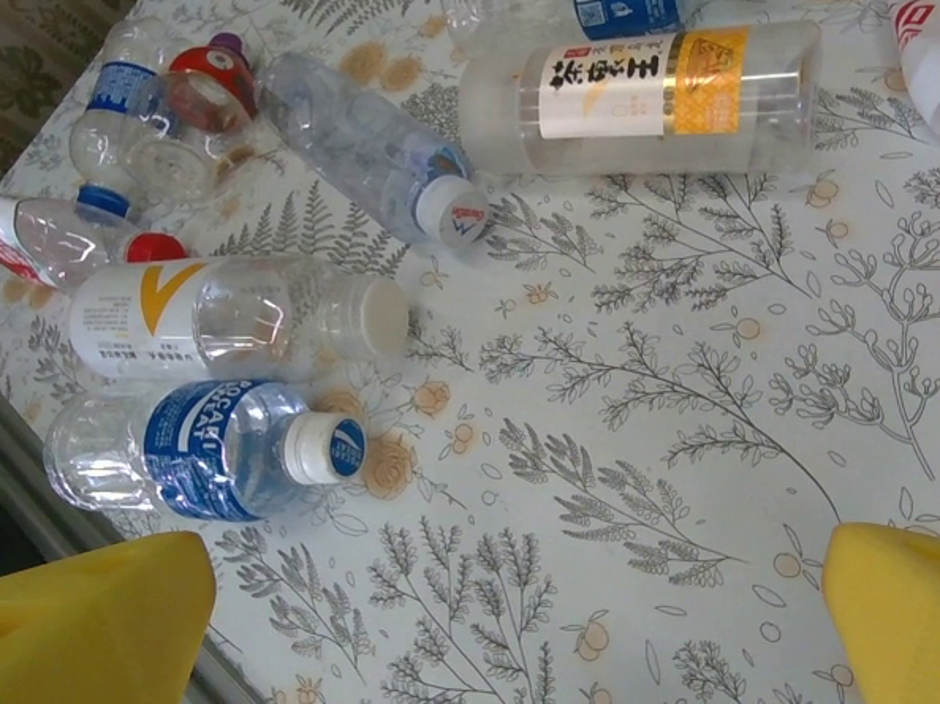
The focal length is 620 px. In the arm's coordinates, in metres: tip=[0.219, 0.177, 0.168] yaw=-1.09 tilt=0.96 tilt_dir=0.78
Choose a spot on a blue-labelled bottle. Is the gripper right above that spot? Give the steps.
Blue-labelled bottle: pixel (227, 451)
Where the gripper would land: (683, 597)
Offset right in the image: about -0.169 m
Offset up in the image: about 0.057 m
Image right, in the arm's axes = (cos(yaw), sin(yaw)) = (cos(-1.09), sin(-1.09)) = (0.462, -0.887)
Image up, in the arm's axes = (-sin(yaw), cos(yaw)) = (0.887, 0.462)
Move = offset right * image right + offset up * image up = -0.169 * (0.462, -0.887) + 0.057 * (0.887, 0.462) = (-0.028, 0.176) m
Goal = tip + move = (0.219, 0.177) + (-0.028, 0.176) = (0.191, 0.353) m
Length of the move = sqrt((-0.028)^2 + 0.176^2) = 0.178 m
Lined up (within 0.02 m)? 0.178 >= 0.02, so no
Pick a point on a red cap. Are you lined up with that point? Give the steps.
Red cap: pixel (152, 246)
Where the gripper would land: (683, 597)
Offset right in the image: about -0.295 m
Offset up in the image: about 0.209 m
Image right, in the arm's axes = (cos(yaw), sin(yaw)) = (cos(-1.09), sin(-1.09)) = (0.462, -0.887)
Image up, in the arm's axes = (-sin(yaw), cos(yaw)) = (0.887, 0.462)
Move = offset right * image right + offset up * image up = -0.295 * (0.462, -0.887) + 0.209 * (0.887, 0.462) = (0.049, 0.358) m
Goal = tip + move = (0.219, 0.177) + (0.049, 0.358) = (0.268, 0.535) m
Length of the move = sqrt(0.049^2 + 0.358^2) = 0.361 m
Lined up (within 0.02 m)? 0.361 >= 0.02, so no
